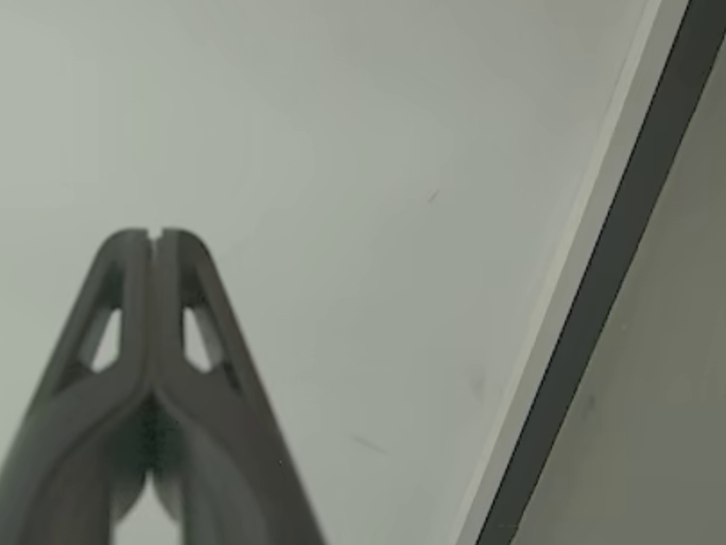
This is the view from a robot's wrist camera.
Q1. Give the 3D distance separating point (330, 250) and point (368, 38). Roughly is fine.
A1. roughly 19 cm

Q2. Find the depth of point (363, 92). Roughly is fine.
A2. roughly 69 cm

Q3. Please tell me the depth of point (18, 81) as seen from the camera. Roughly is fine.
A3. roughly 61 cm

